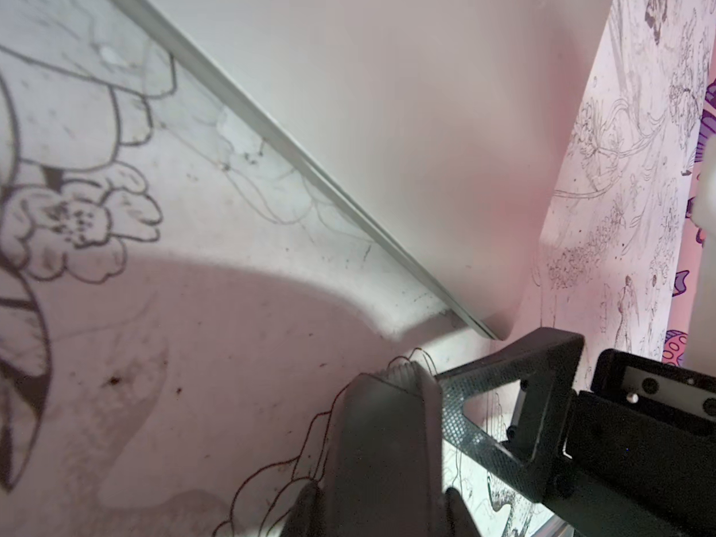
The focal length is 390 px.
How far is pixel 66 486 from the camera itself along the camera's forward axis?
70 millimetres

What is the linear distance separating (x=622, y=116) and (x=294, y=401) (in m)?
0.299

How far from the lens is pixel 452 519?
79 mm

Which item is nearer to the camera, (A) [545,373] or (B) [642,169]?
(A) [545,373]

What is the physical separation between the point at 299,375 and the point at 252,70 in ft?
0.220

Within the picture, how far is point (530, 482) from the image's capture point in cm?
14.4

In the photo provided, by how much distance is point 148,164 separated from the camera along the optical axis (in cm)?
7.4

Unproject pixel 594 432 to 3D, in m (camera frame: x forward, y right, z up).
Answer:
(0.147, 0.096, -0.062)

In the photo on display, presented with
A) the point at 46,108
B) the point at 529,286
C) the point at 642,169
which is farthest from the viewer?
the point at 642,169

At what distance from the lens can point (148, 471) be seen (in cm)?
7.9

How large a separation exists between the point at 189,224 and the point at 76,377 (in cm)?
3.2

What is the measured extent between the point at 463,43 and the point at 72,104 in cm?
11.1

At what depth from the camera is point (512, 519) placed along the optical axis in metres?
0.212

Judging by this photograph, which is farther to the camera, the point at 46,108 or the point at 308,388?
the point at 308,388

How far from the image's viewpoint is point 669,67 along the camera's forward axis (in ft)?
1.156

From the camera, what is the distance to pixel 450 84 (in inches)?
4.95

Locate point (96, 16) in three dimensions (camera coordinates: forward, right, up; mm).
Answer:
(68, -42, 38)
